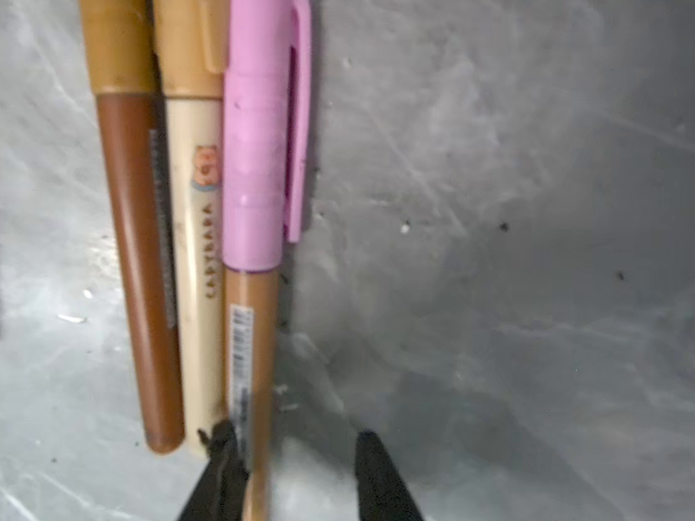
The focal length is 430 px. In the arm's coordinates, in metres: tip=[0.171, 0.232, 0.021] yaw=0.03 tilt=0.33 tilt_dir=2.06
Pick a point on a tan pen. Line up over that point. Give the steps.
Tan pen: at (253, 338)
Spot straight below the gripper: (297, 418)
Error right in the image ≈ -0.008 m
Error up in the image ≈ 0.023 m
Image right, in the arm's axes = (cos(yaw), sin(yaw)) = (cos(0.03), sin(0.03)) = (1.000, 0.030)
Image up, in the arm's axes = (-sin(yaw), cos(yaw)) = (-0.030, 1.000)
Move = error right · image right + error up · image up = -0.008 · (1.000, 0.030) + 0.023 · (-0.030, 1.000) = (-0.009, 0.023) m
Target = tip + move = (0.171, 0.232) + (-0.009, 0.023) = (0.162, 0.255) m
Distance to move = √((-0.009)² + 0.023²) = 0.025 m
Lined up before moving (within 0.02 m)? 0.025 ≥ 0.02, so no
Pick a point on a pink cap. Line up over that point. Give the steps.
Pink cap: at (259, 106)
Spot straight below the gripper: (297, 418)
Error right in the image ≈ -0.006 m
Error up in the image ≈ 0.071 m
Image right, in the arm's axes = (cos(yaw), sin(yaw)) = (cos(0.03), sin(0.03)) = (1.000, 0.030)
Image up, in the arm's axes = (-sin(yaw), cos(yaw)) = (-0.030, 1.000)
Move = error right · image right + error up · image up = -0.006 · (1.000, 0.030) + 0.071 · (-0.030, 1.000) = (-0.008, 0.071) m
Target = tip + move = (0.171, 0.232) + (-0.008, 0.071) = (0.163, 0.303) m
Distance to move = √((-0.008)² + 0.071²) = 0.071 m
Lined up before moving (within 0.02 m)? 0.071 ≥ 0.02, so no
